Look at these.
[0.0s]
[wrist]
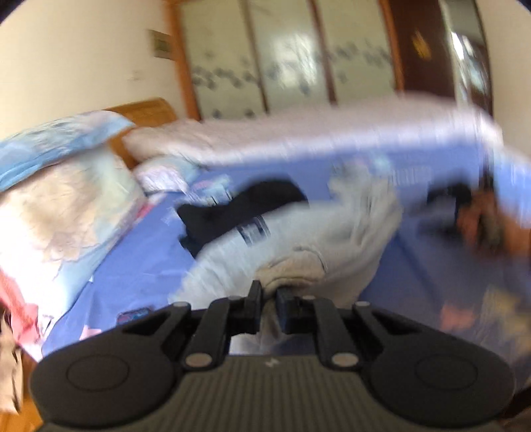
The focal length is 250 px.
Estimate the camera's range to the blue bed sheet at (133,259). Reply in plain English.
It's about 0.551 m away.

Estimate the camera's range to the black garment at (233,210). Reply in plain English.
I'd estimate 0.547 m.

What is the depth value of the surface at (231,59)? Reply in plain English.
Estimated at 1.894 m.

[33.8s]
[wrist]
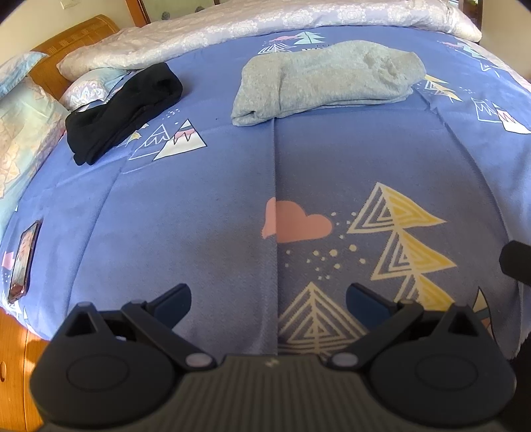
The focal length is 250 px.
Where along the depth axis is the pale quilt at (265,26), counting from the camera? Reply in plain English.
About 0.619 m.

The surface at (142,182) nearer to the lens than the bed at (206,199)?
no

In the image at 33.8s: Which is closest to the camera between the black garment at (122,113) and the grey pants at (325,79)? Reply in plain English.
Going with the grey pants.

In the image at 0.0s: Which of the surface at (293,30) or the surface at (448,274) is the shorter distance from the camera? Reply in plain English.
The surface at (448,274), by the look of it.

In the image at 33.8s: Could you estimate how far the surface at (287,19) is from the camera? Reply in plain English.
About 0.598 m.

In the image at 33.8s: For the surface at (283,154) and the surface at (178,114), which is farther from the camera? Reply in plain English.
That's the surface at (178,114).

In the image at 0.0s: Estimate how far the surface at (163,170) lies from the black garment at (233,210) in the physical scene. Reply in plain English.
Looks like 0.524 m.

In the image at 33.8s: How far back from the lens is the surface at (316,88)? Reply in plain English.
0.287 m from the camera.

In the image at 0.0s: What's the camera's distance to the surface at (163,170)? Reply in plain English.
I'd estimate 0.895 m.

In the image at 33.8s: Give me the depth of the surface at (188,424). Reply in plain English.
Depth: 0.036 m.

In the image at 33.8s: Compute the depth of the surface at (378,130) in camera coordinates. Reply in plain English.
Depth: 0.262 m.

